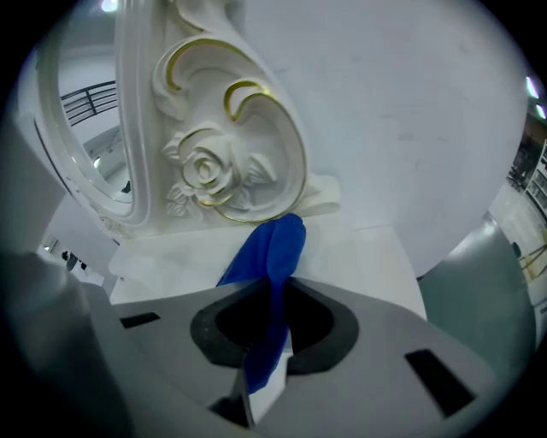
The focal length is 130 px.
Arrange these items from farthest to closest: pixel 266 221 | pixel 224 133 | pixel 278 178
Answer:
pixel 266 221, pixel 278 178, pixel 224 133

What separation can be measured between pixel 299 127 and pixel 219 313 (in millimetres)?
128

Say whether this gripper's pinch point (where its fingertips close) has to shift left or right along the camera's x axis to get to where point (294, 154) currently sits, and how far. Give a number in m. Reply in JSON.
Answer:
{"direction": "right", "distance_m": 0.022}

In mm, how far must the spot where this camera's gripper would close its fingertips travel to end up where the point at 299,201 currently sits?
82

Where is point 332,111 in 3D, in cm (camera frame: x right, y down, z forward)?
(5.6, -10.3, 10.1)

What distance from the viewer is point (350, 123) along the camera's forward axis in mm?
106

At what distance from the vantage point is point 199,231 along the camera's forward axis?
0.684 feet

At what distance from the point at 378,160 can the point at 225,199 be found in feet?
0.608

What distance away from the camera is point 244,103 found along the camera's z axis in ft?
0.247

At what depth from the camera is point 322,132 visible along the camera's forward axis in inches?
4.60

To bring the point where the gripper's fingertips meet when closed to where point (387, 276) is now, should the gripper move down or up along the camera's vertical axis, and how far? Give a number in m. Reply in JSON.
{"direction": "down", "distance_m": 0.042}

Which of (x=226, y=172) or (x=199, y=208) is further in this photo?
(x=199, y=208)

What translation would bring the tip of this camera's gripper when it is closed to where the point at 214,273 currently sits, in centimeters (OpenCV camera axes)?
(-7.2, 2.0, 4.1)

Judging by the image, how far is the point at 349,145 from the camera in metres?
0.123

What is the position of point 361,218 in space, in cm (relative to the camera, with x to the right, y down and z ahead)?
(14.4, 0.4, 19.6)

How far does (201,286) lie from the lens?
0.446ft

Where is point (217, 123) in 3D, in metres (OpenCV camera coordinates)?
(-0.049, -0.077, 0.089)

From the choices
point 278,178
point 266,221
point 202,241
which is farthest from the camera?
point 202,241

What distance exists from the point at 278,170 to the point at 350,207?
131mm

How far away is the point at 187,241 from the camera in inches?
7.93

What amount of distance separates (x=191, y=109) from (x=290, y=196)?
4.85 inches

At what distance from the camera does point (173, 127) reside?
0.283 ft

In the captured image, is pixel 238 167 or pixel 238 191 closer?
pixel 238 167

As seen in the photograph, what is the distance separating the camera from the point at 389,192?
0.508ft

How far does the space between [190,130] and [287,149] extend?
8.8 centimetres
